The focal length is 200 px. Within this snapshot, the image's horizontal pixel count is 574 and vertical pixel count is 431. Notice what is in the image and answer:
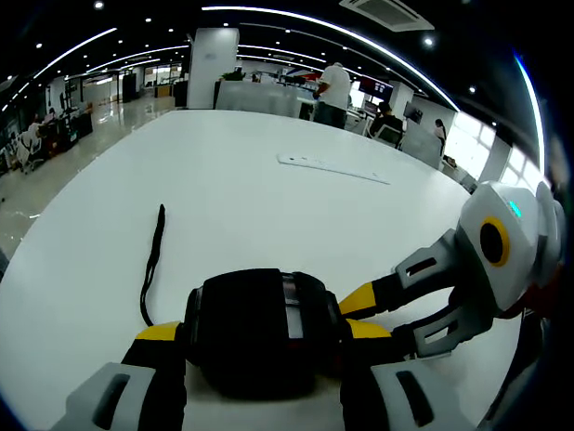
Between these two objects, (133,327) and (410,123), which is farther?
(410,123)

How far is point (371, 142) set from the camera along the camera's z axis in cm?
89.1

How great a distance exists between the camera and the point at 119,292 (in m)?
0.117

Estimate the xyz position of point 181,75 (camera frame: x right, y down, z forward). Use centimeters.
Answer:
(-295.5, -420.2, 407.3)

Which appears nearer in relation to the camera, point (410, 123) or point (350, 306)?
point (350, 306)

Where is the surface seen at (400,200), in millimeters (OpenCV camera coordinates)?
(264, -39, 400)

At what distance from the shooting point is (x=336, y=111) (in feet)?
8.236

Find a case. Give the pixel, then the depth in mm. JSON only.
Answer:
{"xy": [241, 321], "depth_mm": 64}

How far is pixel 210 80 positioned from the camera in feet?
13.411

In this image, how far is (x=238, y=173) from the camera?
0.315m

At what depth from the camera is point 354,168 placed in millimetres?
470

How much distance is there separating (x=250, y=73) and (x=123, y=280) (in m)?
6.520

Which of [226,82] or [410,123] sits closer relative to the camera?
[226,82]

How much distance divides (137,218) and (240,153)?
25.1 cm

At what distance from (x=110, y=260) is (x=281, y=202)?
0.756 ft

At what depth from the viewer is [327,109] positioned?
2.511 m

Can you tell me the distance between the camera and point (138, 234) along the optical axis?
0.563 feet

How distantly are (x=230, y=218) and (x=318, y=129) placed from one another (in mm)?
679
